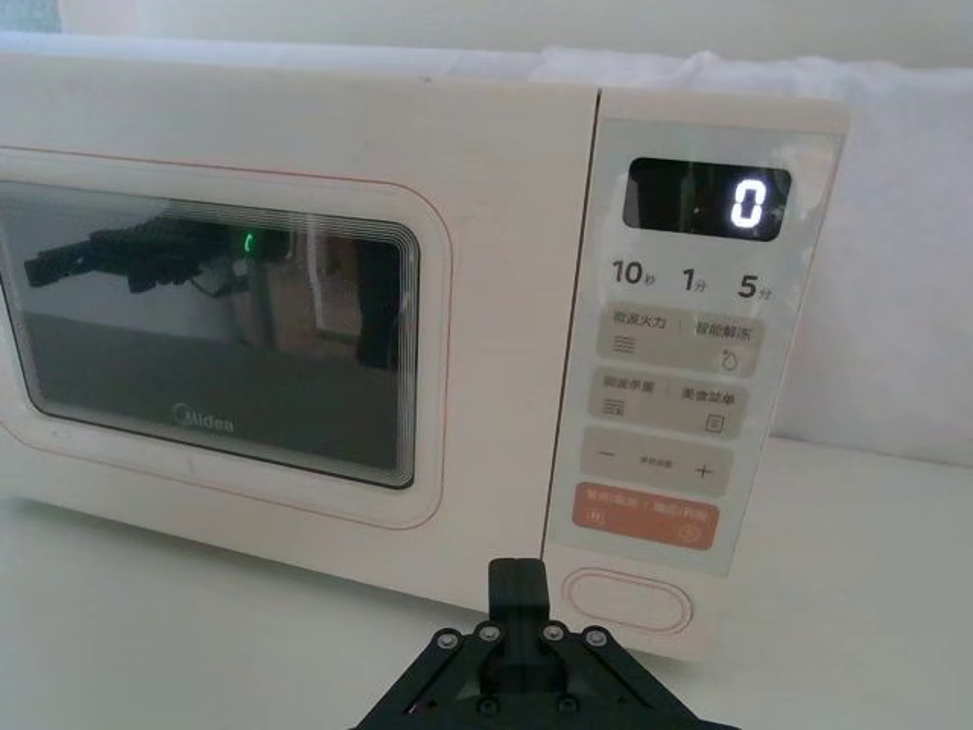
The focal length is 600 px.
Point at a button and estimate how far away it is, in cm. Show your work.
Location: (633, 601)
Opposite edges: (562, 588), (692, 614)
Size in pixels = √((692 - 562)² + (614 - 588)²) = 133 px
Real size ≈ 5.8 cm
Depth = focal length · real size / size in pixels = 600 · 5.8 / 133 = 26.2 cm
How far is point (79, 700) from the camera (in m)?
0.25
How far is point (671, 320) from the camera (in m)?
0.22
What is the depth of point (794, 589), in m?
0.35
